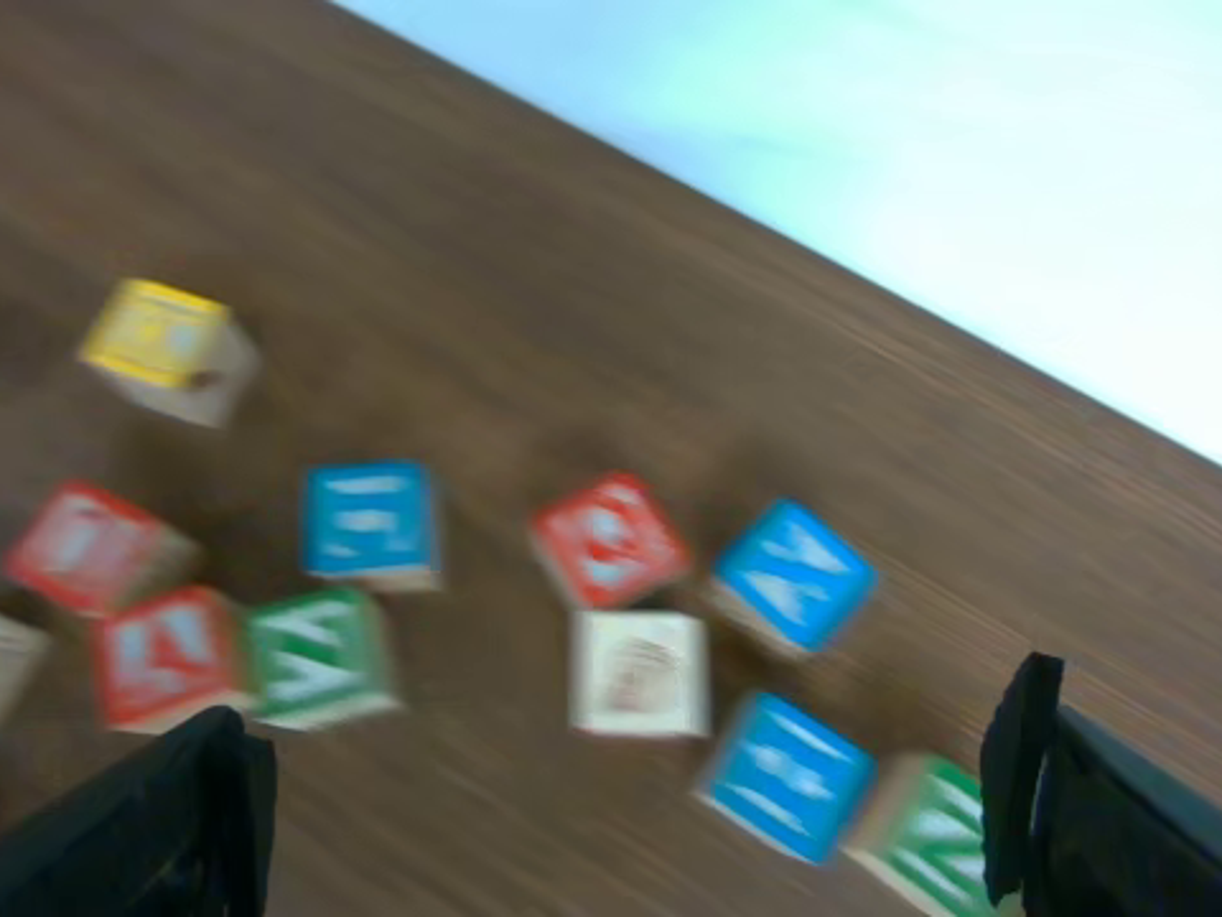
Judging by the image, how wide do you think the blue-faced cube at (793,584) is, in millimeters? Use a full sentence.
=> The span of the blue-faced cube at (793,584) from edge to edge is 34 millimeters.
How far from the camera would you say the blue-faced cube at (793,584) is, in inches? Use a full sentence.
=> The distance between the lens and the blue-faced cube at (793,584) is 8.7 inches.
